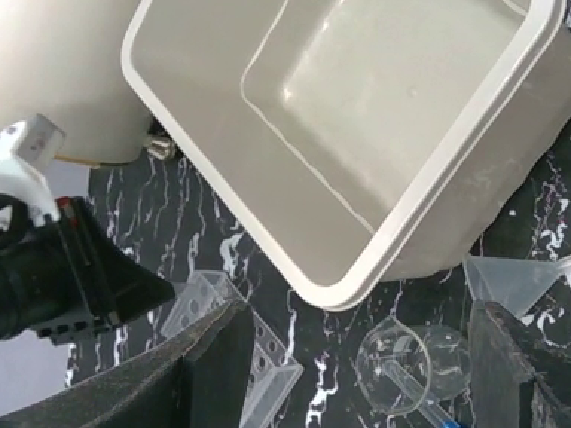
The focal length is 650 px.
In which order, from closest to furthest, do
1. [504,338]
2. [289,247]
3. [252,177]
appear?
[504,338] → [289,247] → [252,177]

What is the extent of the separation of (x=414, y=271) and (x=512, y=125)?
10.9cm

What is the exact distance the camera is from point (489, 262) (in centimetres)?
39.7

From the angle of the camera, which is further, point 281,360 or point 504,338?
point 281,360

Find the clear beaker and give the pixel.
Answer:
(415,364)

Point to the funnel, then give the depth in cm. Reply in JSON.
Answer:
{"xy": [503, 280], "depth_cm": 38.8}

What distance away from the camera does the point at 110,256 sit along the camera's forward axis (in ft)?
1.62

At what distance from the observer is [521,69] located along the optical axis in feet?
0.94

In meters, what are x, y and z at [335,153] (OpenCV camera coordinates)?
(0.043, -0.050, 0.536)

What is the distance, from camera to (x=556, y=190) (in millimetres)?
408

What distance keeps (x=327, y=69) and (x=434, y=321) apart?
0.23m

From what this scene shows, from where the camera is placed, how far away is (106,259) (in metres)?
0.49

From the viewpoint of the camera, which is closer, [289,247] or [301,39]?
[289,247]

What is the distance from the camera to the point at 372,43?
526mm

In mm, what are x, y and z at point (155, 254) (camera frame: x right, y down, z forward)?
(-132, 43, 701)

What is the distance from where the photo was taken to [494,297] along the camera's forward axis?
390 millimetres

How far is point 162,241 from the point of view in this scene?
695mm

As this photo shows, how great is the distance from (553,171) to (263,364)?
296mm

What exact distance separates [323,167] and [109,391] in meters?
0.43
